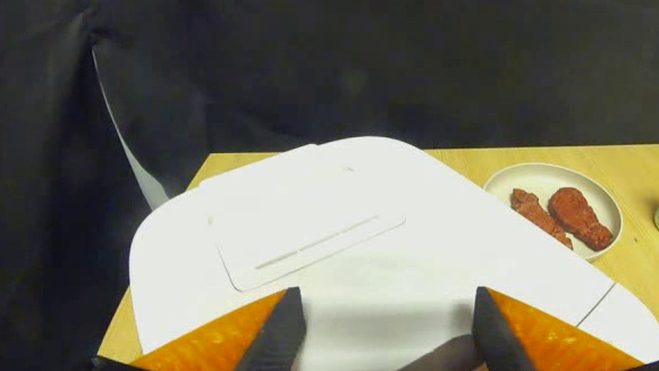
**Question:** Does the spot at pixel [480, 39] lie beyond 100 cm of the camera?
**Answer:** no

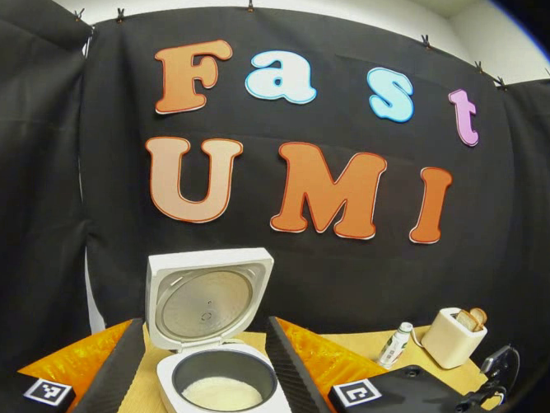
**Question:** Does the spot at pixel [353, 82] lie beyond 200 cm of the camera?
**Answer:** no

